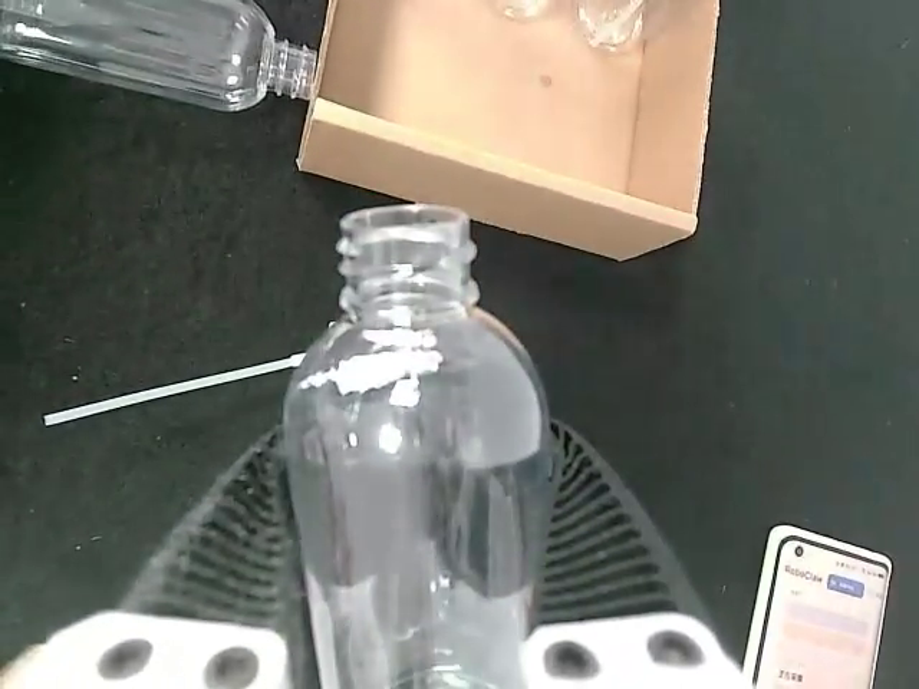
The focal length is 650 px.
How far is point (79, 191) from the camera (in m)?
0.228
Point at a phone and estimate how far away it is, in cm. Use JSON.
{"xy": [826, 609], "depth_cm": 31.2}
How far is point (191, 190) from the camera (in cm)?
24.1
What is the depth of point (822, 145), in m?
0.338
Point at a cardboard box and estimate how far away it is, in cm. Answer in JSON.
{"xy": [490, 178], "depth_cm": 22.7}
